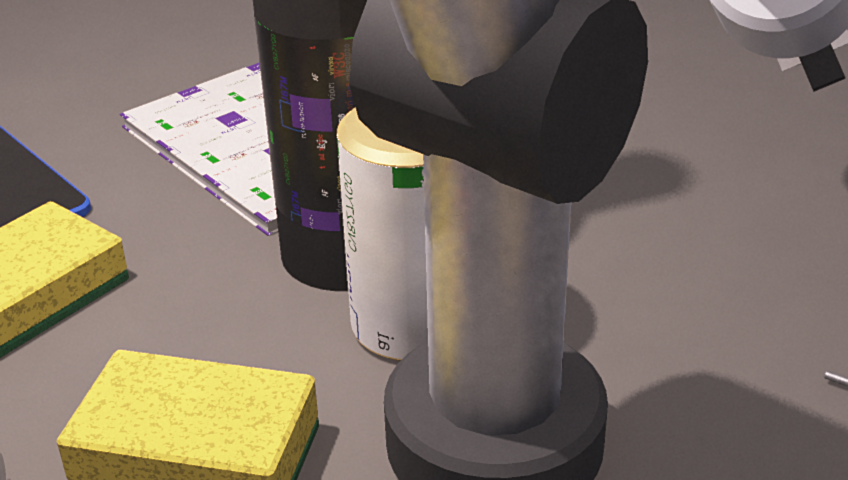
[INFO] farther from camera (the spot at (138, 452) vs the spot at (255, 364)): the spot at (255, 364)
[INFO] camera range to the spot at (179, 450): 52.1 centimeters
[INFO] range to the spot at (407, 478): 53.3 centimeters
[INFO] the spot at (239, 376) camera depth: 55.9 centimeters
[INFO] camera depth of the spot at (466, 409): 51.6 centimeters
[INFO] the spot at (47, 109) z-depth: 84.1 centimeters
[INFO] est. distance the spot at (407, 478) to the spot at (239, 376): 9.2 centimeters
